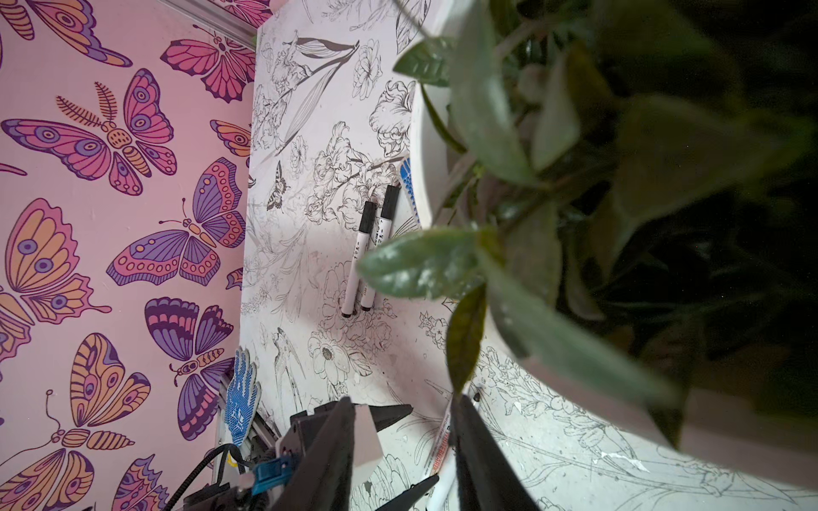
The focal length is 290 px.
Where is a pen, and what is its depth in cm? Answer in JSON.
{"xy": [367, 217], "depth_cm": 33.6}
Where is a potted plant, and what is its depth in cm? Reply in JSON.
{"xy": [697, 275], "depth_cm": 6.9}
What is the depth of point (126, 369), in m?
0.558
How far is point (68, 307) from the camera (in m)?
0.492
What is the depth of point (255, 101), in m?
0.579
